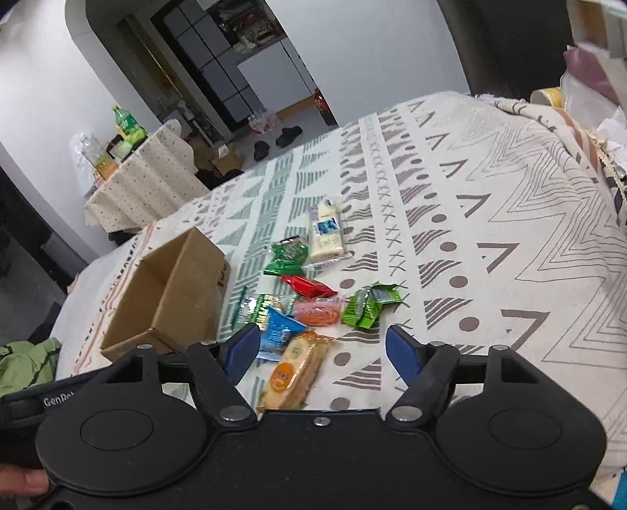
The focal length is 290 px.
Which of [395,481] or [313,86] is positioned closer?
[395,481]

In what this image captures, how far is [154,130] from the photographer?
1.658 metres

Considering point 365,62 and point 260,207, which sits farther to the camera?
point 365,62

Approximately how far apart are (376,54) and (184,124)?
237.9 centimetres

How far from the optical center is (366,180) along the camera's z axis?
44.5 cm

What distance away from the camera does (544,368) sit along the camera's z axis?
157 mm

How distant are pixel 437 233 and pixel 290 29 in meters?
1.401

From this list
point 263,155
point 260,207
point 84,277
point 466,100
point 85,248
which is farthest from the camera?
point 263,155

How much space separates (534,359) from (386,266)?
18.8 centimetres

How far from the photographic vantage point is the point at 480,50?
1.403 ft

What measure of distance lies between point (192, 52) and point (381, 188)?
343.9cm

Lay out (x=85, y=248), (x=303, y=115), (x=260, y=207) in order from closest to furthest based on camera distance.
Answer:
1. (x=260, y=207)
2. (x=85, y=248)
3. (x=303, y=115)

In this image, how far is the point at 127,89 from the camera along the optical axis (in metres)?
1.435

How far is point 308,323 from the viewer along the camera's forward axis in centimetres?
29.9

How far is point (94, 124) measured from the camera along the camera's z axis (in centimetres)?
142.0

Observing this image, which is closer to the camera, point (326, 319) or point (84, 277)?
point (326, 319)

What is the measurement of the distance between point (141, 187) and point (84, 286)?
1.846ft

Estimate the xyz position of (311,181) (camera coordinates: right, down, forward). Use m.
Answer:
(-0.019, -0.143, 0.537)

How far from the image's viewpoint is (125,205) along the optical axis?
3.088ft

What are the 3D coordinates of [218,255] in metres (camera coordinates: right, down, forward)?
(-0.161, -0.003, 0.439)

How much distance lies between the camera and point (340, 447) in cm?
4.7

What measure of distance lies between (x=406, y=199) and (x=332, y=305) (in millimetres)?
177

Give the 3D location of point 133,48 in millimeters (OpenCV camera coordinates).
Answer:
(-2183, -2433, 2185)
